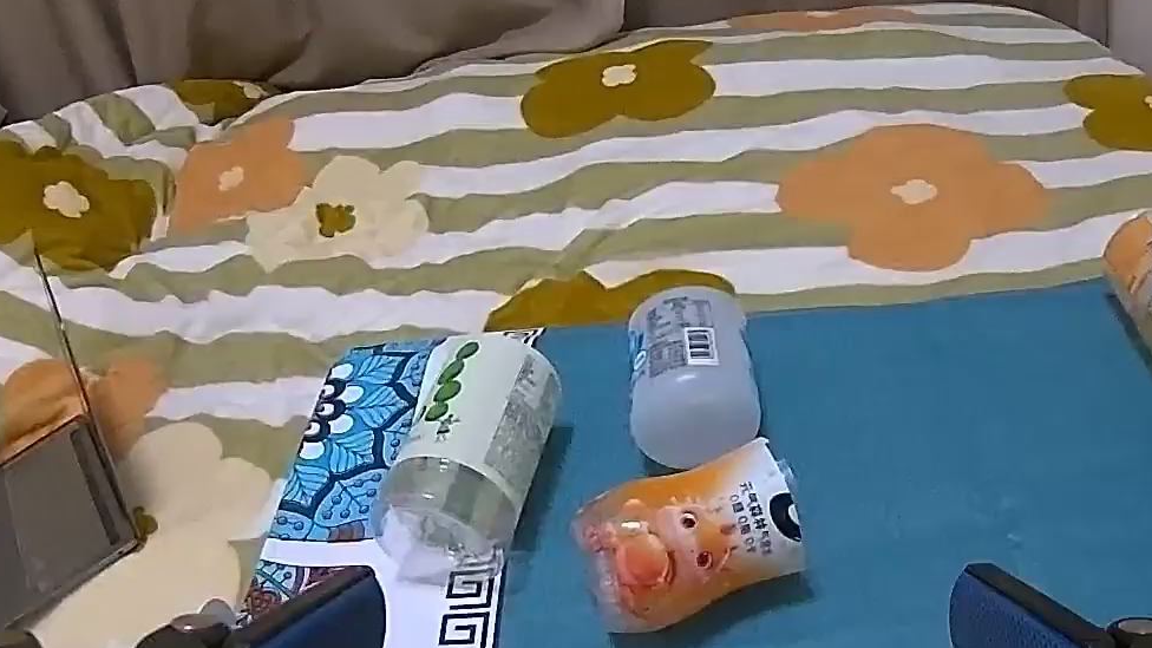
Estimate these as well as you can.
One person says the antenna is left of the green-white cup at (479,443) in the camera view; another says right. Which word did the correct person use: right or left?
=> Left.
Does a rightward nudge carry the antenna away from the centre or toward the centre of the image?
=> Toward the centre.
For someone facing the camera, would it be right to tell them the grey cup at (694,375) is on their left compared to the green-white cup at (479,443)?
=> Yes.
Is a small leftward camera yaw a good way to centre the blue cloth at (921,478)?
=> No.
